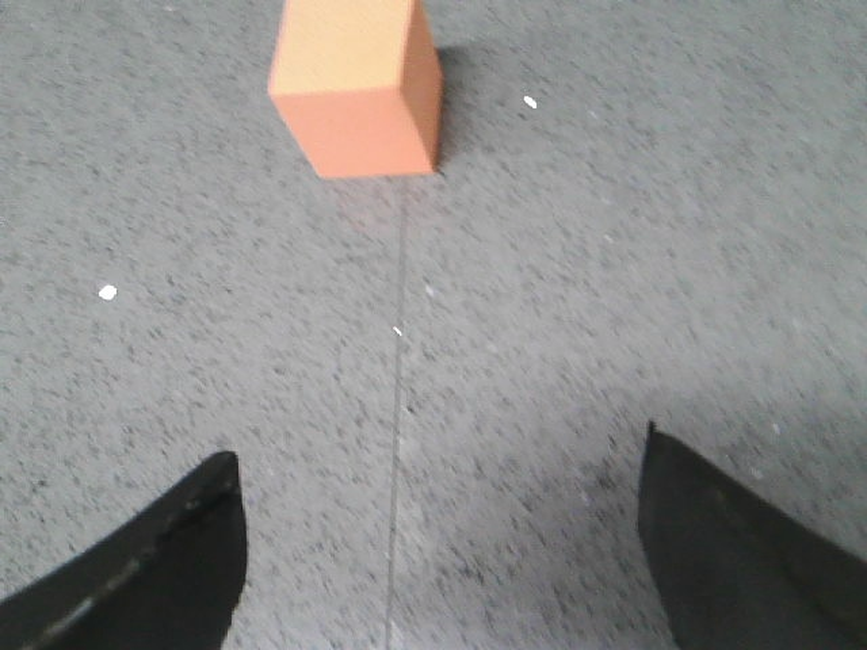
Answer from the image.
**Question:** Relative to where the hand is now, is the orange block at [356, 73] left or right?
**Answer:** left

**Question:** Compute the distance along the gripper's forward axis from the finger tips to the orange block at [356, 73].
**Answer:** 201mm

